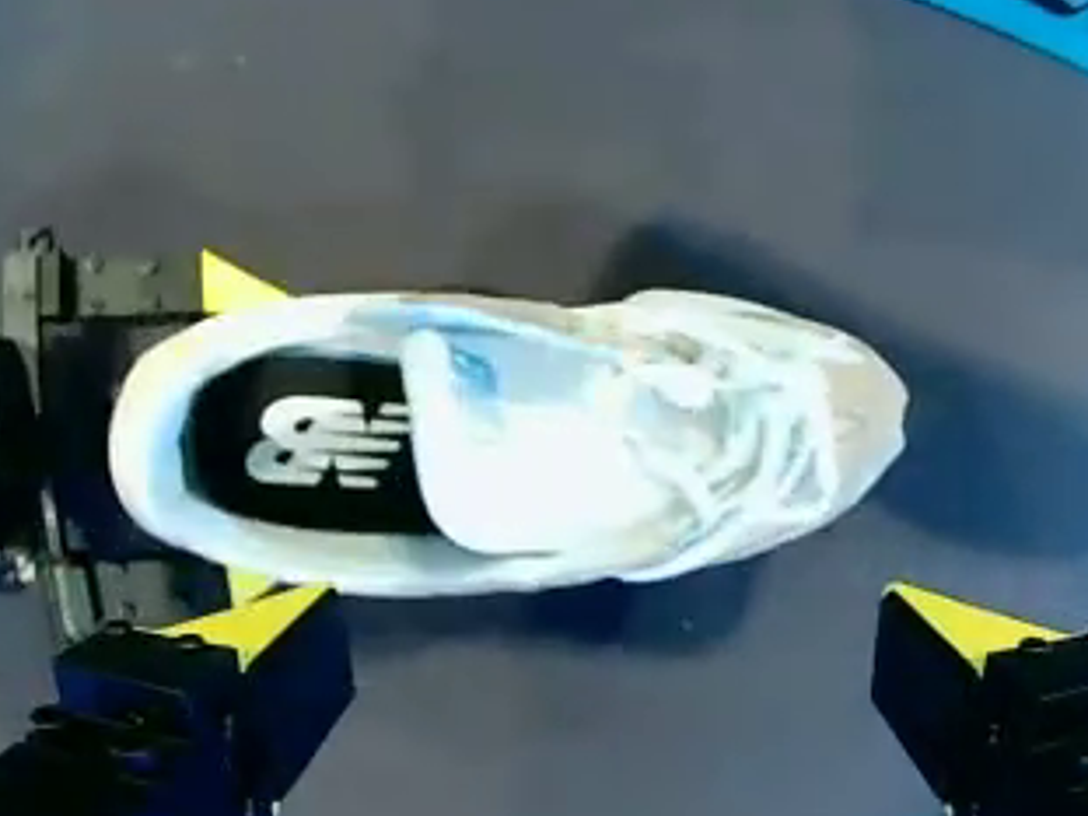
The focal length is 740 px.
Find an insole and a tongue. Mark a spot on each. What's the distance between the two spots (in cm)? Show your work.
Insole: at (299, 439), depth: about 22.6 cm
Tongue: at (523, 457), depth: about 19.5 cm
Offset across the image: about 8.0 cm
Depth offset = 22.6 - 19.5 = 3.1 cm
Distance = sqrt(offset across the image^2 + depth offset^2) = sqrt(8.0^2 + 3.1^2) = 8.6 cm
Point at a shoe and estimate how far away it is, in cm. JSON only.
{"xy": [369, 446], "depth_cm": 23.7}
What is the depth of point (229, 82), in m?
0.26
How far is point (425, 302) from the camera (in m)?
0.19
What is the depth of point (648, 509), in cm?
21.3
